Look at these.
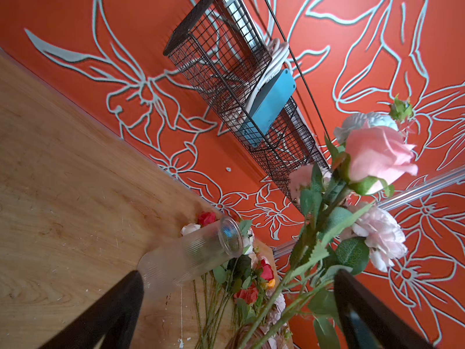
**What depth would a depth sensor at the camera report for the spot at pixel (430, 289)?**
63.7 cm.

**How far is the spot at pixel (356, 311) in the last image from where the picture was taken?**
7.5 cm.

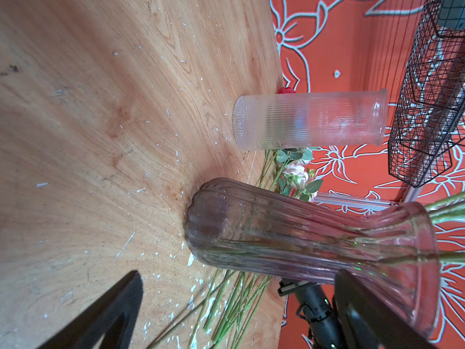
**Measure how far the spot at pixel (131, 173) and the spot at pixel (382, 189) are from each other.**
91.6 cm.

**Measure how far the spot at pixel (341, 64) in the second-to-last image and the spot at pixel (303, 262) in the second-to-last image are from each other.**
45.1 cm.

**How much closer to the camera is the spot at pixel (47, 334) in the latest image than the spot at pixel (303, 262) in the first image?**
5.2 cm.

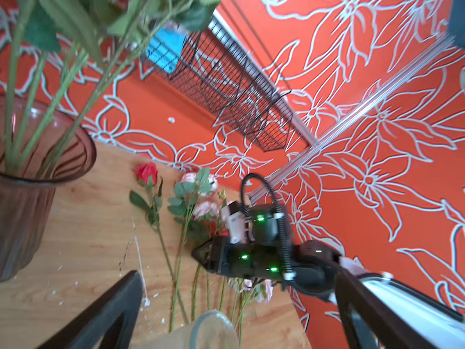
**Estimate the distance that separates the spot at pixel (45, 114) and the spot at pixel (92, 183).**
26.4 cm.

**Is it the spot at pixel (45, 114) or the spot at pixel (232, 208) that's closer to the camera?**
The spot at pixel (45, 114).

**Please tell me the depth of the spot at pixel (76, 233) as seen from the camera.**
35.5 cm.

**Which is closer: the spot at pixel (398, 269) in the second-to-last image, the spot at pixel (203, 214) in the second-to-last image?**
The spot at pixel (398, 269) in the second-to-last image.

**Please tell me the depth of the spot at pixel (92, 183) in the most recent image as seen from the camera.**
42.8 cm.

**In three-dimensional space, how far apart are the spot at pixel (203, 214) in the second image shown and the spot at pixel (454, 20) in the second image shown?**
41.1 cm.

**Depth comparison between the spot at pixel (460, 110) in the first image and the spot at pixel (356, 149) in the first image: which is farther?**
The spot at pixel (460, 110) in the first image.

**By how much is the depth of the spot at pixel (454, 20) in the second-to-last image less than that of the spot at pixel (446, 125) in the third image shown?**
36.0 cm.

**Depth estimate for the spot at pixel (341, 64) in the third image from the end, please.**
44.3 cm.

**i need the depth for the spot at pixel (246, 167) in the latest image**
84.7 cm.

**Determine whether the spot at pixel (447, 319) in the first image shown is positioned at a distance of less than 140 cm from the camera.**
Yes.

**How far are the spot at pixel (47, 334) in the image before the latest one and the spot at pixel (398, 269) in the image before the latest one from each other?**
23.8 cm.

